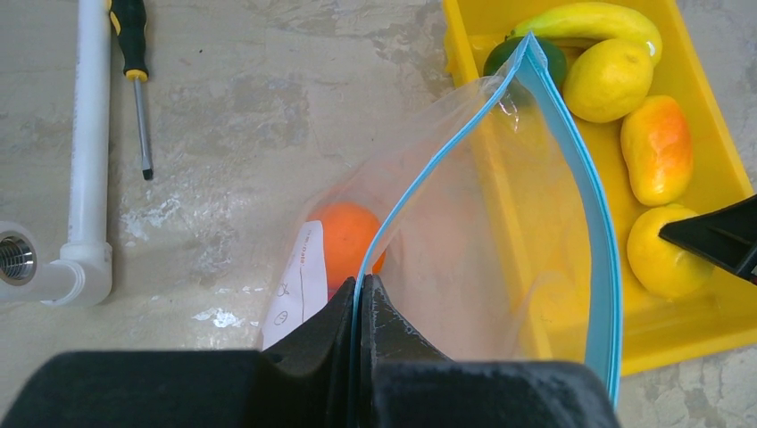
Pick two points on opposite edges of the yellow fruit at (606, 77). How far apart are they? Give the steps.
Physical size ≈ 7.3 cm
Edges: (589, 48), (627, 112)
Size in pixels = sqrt((627 - 589)^2 + (112 - 48)^2) = 74 px
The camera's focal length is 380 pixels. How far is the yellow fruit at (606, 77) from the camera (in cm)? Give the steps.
Distance = focal length * physical size / size in pixels = 380 * 7.3 / 74 = 37.5 cm
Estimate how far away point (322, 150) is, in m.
0.37
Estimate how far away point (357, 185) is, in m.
0.36
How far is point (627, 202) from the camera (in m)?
0.40
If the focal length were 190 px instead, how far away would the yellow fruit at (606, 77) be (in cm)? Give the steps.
Distance = focal length * physical size / size in pixels = 190 * 7.3 / 74 = 18.7 cm
